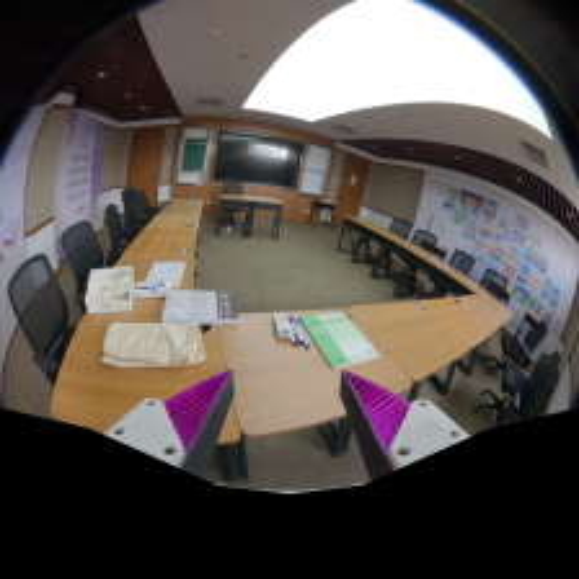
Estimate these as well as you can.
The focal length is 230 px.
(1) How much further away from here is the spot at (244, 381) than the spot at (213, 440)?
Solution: Around 496 mm.
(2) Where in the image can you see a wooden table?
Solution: (246, 363)
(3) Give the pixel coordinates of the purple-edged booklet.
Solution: Can't see any purple-edged booklet.
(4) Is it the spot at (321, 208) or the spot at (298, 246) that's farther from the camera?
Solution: The spot at (321, 208).
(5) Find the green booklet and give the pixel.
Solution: (337, 339)
